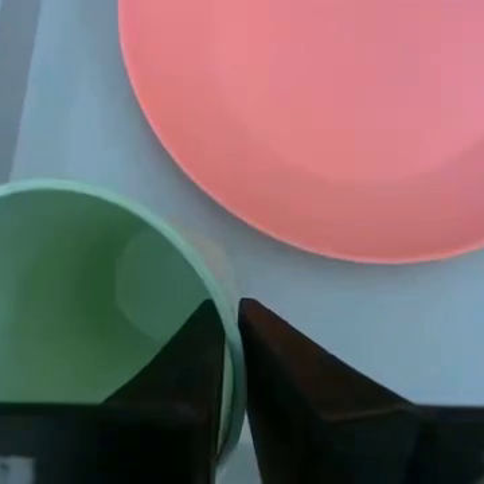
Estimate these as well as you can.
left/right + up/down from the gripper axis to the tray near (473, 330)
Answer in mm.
Right by 136 mm and down by 60 mm.

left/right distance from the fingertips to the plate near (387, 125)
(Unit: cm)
Right by 9.7 cm.

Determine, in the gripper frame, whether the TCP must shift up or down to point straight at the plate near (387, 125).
Up.

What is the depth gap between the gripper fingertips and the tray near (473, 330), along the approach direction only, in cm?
9.7 cm.

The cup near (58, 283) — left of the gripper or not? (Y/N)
Y.

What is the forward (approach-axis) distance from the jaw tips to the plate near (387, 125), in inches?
5.6 in.

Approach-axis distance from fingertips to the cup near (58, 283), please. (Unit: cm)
4.0 cm.

